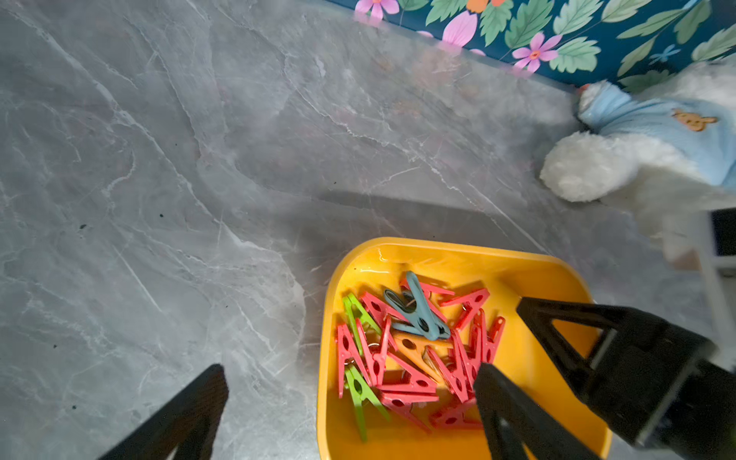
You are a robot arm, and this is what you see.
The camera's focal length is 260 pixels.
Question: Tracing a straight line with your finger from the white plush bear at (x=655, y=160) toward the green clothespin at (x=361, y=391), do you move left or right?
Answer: Left.

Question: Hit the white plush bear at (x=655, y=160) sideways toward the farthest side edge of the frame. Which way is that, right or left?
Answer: Left.

